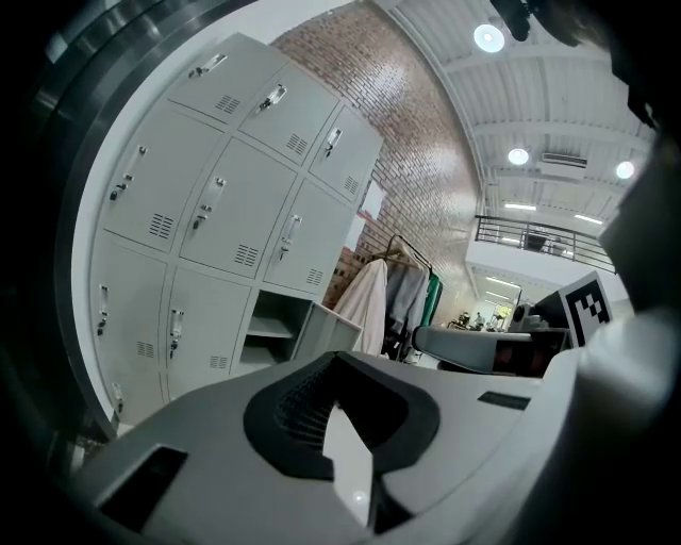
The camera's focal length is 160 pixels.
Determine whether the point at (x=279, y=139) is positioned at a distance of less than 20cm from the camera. no
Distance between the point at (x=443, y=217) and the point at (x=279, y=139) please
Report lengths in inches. 108.8in
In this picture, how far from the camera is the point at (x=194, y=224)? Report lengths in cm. 37.5cm
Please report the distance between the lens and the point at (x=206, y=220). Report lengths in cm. 39.7cm
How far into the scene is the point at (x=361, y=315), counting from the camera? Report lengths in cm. 106.5cm
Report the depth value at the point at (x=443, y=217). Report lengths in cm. 233.8cm
